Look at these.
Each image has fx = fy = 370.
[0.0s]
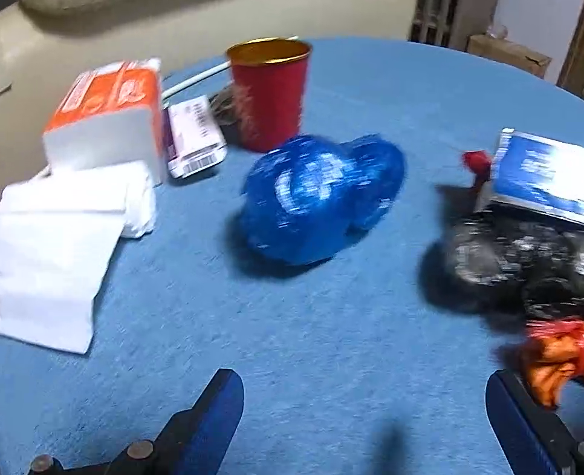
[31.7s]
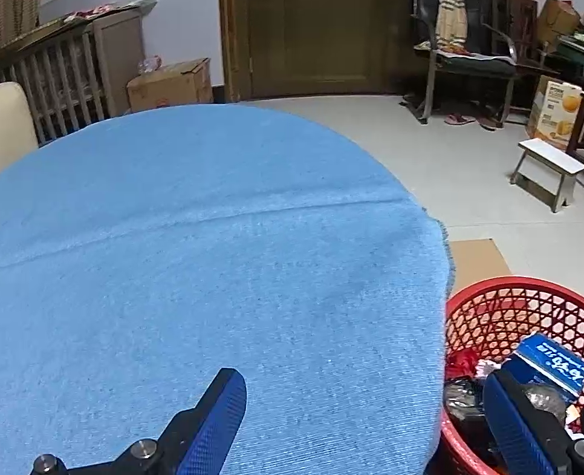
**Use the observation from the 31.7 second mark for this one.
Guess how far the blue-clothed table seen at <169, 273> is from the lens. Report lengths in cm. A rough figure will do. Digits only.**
31

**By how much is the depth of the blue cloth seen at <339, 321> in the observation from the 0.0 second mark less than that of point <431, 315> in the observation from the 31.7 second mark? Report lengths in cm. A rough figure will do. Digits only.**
6

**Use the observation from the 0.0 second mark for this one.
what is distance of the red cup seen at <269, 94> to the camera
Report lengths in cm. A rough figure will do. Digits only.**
26

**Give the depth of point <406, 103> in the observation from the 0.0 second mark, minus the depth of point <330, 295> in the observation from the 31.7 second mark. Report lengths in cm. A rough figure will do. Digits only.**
11

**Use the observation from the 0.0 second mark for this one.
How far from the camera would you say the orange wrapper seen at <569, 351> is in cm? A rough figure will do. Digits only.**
13

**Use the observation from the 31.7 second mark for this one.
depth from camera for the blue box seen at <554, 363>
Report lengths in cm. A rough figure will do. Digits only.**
30

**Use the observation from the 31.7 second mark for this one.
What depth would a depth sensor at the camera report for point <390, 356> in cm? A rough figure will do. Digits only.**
23

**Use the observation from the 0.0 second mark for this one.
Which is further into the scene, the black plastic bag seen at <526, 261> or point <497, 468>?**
black plastic bag seen at <526, 261>

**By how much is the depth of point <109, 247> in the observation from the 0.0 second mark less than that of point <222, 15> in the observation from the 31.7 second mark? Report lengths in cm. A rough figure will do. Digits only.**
194

